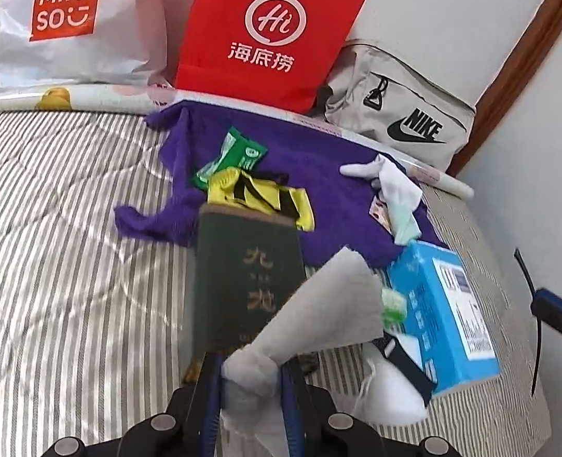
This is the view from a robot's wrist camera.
<question>Which is farther from the spot the photo was taken from, the white face mask at 323,314 or the dark green box at 247,294? Reply in plain English.</question>
<answer>Ranking the white face mask at 323,314 and the dark green box at 247,294 by depth, the farther comes out as the dark green box.</answer>
<question>what depth is the point at 390,387 at
A rough figure will do. Reply in plain English.</question>
<answer>The z-distance from the camera to the point at 390,387 is 22 centimeters.</answer>
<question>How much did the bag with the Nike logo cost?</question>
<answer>The photo doesn't show what the bag cost, so I can't tell.</answer>
<question>What depth would a depth sensor at the camera report for the red paper bag at 271,29? A rough figure will do. Reply in plain English.</question>
<answer>Looking through the camera, the red paper bag at 271,29 is about 39 centimeters away.</answer>
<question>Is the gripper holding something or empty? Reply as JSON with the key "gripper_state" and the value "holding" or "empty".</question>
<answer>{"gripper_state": "holding"}</answer>
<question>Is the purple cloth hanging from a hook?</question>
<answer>No, it's lying on the striped surface.</answer>
